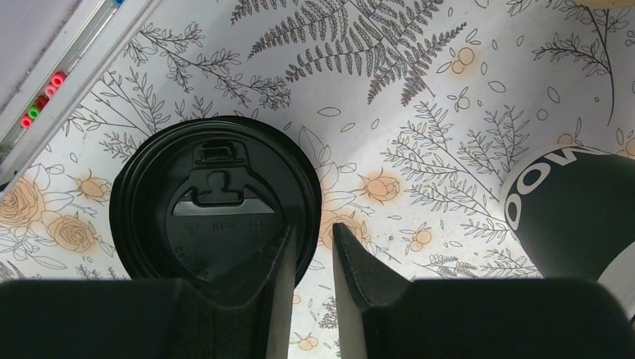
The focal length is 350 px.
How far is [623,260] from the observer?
116 mm

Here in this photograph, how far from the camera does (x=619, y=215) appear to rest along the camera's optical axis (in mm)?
127

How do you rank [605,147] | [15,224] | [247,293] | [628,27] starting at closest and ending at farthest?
[247,293] < [628,27] < [605,147] < [15,224]

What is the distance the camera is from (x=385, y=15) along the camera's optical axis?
6.86 inches

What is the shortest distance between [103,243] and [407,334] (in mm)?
240

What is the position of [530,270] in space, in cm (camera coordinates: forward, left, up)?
(23.3, -14.3, -6.1)

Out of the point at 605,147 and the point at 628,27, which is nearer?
the point at 628,27

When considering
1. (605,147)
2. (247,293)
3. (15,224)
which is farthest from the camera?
(15,224)

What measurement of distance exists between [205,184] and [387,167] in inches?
4.02

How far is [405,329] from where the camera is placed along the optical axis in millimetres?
42

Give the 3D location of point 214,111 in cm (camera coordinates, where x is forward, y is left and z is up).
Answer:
(19.4, 5.6, 3.7)

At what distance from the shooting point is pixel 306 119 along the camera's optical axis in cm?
19.5

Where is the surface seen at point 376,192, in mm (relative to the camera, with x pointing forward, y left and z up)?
(212, -35, -8)

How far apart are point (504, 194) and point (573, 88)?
0.219 ft

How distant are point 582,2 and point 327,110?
117 millimetres

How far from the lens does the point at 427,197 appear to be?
21.2 cm

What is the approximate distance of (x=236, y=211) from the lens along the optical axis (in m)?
0.17

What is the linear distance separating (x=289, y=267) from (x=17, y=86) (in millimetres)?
251

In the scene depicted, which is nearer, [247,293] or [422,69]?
[247,293]

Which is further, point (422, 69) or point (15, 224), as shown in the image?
point (15, 224)

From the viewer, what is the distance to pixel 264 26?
177 millimetres

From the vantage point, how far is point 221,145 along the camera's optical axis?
0.16 meters

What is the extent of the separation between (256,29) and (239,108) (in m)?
0.04
